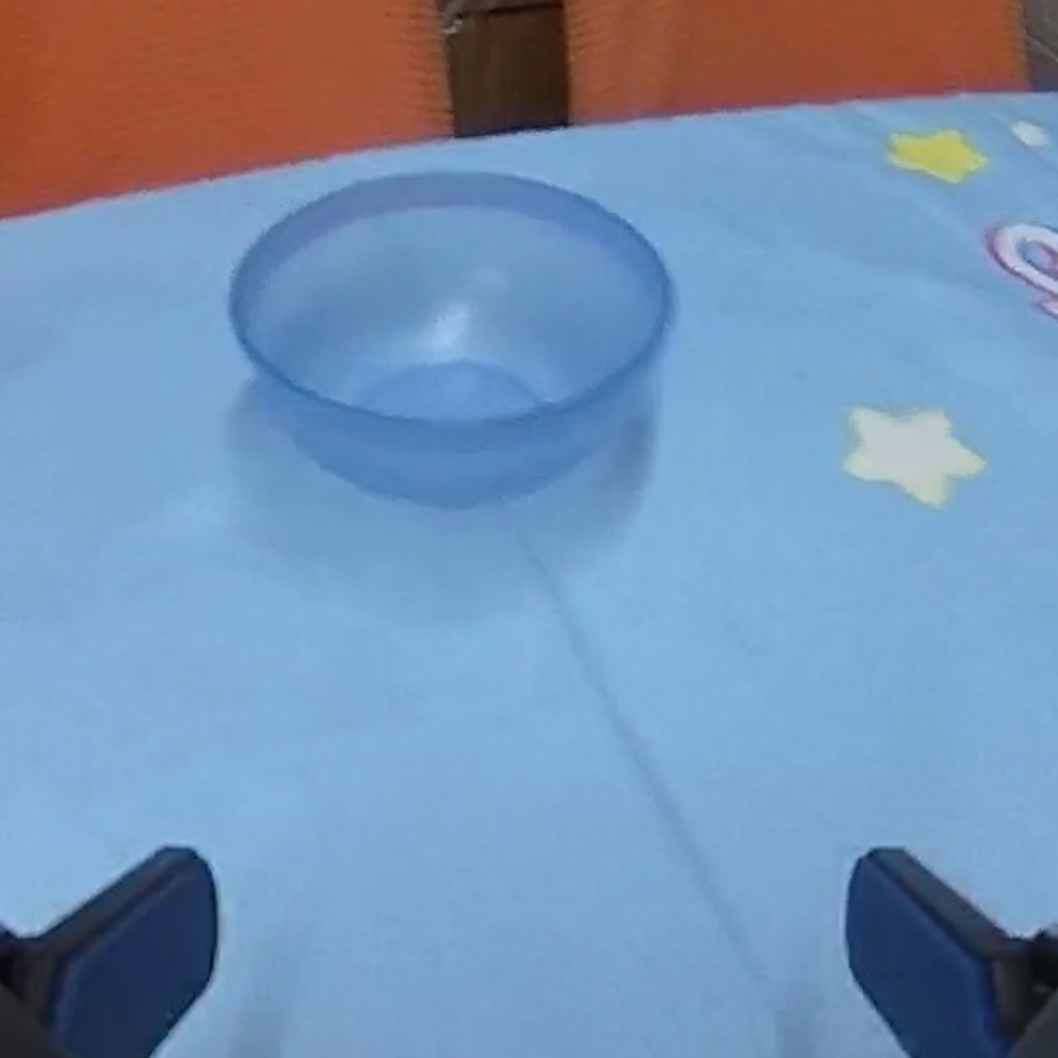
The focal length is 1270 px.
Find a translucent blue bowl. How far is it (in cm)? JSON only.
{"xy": [446, 339], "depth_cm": 33.1}
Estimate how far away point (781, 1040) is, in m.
0.210
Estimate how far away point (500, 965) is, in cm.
21.7
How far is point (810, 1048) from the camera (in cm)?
20.9
